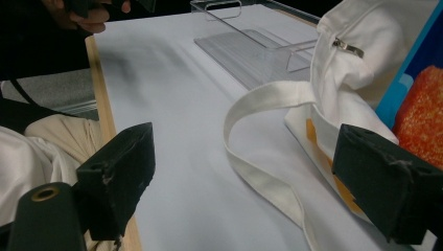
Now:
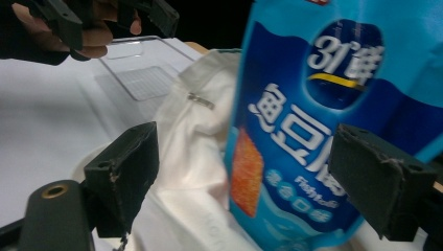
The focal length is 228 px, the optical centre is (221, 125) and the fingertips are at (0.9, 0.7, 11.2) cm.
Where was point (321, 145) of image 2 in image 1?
out of view
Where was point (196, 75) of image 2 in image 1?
[347, 15]
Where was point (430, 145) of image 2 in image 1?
out of view
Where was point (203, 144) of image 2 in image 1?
[350, 100]
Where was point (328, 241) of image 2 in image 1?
out of view
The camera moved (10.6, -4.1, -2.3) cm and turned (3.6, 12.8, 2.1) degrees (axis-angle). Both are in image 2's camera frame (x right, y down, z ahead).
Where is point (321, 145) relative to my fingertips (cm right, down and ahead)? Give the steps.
Same point in image 1: out of view, so can't triangulate
Depth by eye ≈ 17.3 cm
Right of the camera = (x − centre x) × depth / focal length = (321 − 221) × 17.3 / 228 = 7.6 cm
Down from the camera = (y − centre y) × depth / focal length = (145 − 125) × 17.3 / 228 = 1.5 cm
From the fingertips = (right, down, depth) − fingertips = (7.6, 1.5, 17.3) − (0.9, 0.7, 11.2) = (6.7, 0.8, 6.1) cm
Between the fingers? no
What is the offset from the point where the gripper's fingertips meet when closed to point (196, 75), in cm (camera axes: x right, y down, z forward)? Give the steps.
Same point in image 1: (347, 15)
Lens distortion: small
With the camera's turn undone = (347, 15) rotated by (-3.6, -12.8, -2.1) degrees = (281, 38)
Shift in x = 281 − 196 = 85 px
Pixels from centre = 281 − 221 = 60 px
Depth = (focal length × move right − pixels from centre × move ahead) / shift = (228 × 10.6 − 60 × (-2.3)) / 85 = (2416.8 − (-138)) / 85 = 2554.8 / 85 = 30.1 cm
Right of the camera = (x − centre x) × depth / focal length = (196 − 221) × 30.1 / 228 = -3.3 cm
Down from the camera = (y − centre y) × depth / focal length = (75 − 125) × 30.1 / 228 = -6.6 cm
From the fingertips = (right, down, depth) − fingertips = (-3.3, -6.6, 30.1) − (0.9, 0.7, 11.2) = (-4.2, -7.3, 18.9) cm
Between the fingers? no
